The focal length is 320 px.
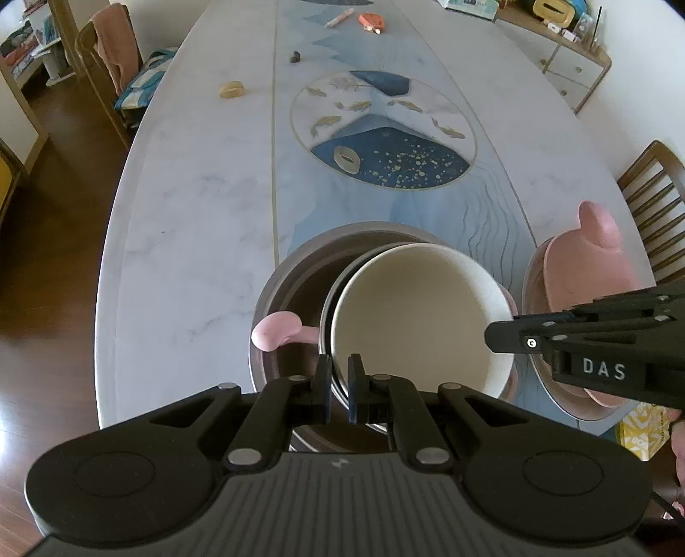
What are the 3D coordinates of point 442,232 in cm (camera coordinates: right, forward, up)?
(10.7, 31.6, 5.5)

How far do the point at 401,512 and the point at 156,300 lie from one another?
11.17 inches

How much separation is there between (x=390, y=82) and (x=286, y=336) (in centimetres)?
41.7

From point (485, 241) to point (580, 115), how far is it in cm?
129.6

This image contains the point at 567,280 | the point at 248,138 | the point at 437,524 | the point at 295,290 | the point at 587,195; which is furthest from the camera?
the point at 587,195

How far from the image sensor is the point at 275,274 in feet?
0.732

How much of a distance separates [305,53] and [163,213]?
0.356 meters

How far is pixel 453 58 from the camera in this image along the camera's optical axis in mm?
471

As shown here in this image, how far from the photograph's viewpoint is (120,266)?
270 mm

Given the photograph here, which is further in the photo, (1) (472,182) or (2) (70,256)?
(2) (70,256)

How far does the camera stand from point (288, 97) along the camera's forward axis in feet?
1.227

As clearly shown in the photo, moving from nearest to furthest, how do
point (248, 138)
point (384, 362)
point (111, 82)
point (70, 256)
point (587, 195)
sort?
point (384, 362), point (248, 138), point (587, 195), point (111, 82), point (70, 256)

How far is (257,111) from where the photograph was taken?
1.180 ft

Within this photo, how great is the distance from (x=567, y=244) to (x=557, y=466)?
31.4 cm

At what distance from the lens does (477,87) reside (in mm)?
438

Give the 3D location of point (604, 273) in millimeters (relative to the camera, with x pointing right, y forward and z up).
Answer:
(309, 278, 13)

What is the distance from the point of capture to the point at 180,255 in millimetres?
280

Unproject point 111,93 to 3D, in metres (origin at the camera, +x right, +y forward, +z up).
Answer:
(-0.710, 0.677, 0.599)

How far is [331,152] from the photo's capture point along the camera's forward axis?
342 mm

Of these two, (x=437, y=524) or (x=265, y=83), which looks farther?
(x=265, y=83)

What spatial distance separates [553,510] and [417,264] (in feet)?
0.497

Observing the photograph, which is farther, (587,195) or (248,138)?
(587,195)

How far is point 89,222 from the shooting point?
1.102m
